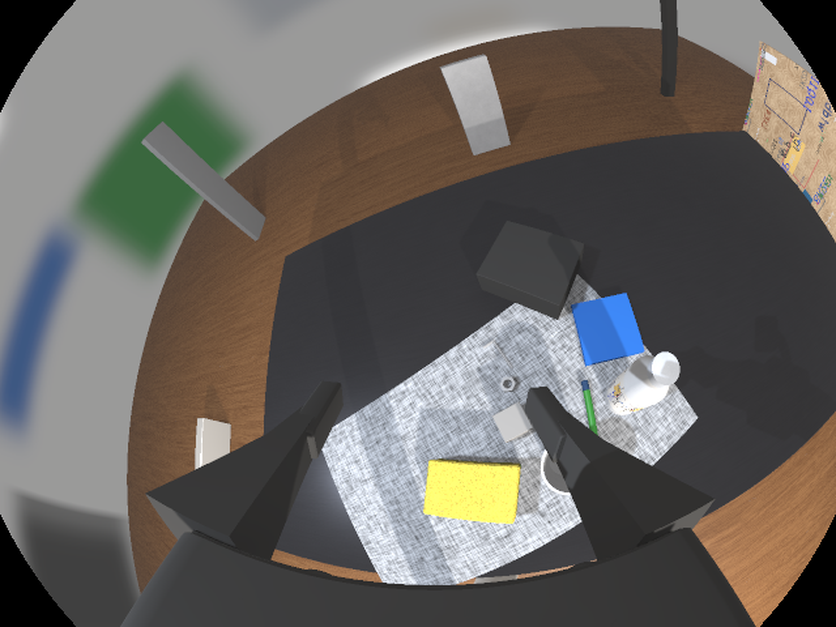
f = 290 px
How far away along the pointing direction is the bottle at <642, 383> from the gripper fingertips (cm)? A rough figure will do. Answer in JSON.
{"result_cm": 10}
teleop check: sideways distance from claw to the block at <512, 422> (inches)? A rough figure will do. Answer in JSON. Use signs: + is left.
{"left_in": -4}
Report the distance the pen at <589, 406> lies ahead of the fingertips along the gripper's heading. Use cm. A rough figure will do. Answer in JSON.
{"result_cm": 19}
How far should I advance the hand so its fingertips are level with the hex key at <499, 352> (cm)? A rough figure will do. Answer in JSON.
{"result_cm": 29}
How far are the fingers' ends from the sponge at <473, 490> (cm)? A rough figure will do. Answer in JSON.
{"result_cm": 27}
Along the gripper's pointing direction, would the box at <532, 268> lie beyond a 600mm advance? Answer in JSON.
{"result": false}
